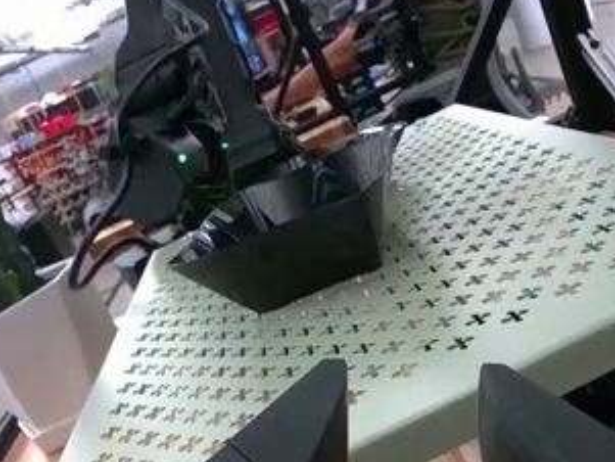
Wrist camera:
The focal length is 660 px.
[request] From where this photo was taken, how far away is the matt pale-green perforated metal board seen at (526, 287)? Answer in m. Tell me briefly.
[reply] 0.200 m, roughly.
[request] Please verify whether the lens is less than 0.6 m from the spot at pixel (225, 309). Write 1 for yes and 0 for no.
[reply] 1
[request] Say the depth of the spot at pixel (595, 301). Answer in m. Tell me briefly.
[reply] Close to 0.175 m.
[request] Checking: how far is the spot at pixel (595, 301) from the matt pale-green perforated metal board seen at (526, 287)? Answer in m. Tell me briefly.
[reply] Looks like 0.028 m.
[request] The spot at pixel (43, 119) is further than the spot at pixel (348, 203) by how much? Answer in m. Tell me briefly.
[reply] About 3.657 m.
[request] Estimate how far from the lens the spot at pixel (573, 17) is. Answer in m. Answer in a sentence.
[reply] The spot at pixel (573, 17) sits about 0.732 m away.
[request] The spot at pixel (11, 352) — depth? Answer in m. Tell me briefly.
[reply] Roughly 0.602 m from the viewpoint.
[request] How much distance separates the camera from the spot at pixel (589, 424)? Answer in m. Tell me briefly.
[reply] Looks like 0.077 m.
